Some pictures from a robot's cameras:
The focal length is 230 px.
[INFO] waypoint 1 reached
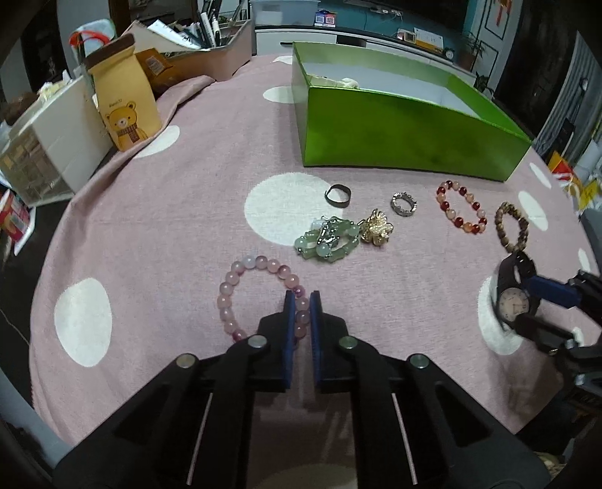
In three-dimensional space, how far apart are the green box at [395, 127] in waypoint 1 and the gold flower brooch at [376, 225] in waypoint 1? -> Around 84 millimeters
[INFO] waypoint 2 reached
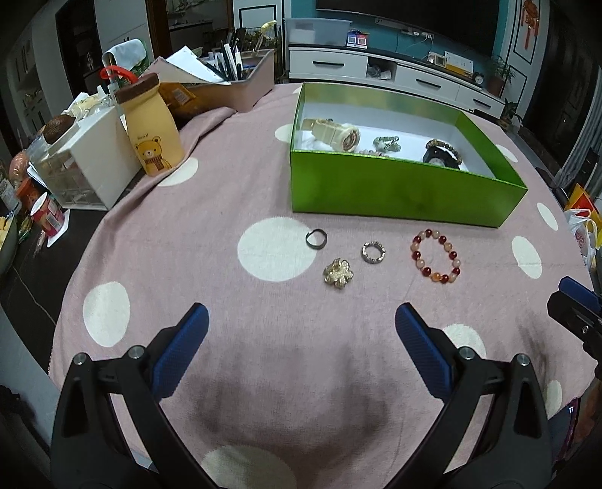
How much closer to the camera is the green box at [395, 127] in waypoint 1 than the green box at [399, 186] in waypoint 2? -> 35 millimeters
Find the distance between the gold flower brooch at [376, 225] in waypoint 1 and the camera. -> Around 147 millimeters
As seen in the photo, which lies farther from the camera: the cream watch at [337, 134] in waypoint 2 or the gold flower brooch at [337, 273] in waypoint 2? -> The cream watch
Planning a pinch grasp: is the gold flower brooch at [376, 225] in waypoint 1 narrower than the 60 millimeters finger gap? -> Yes
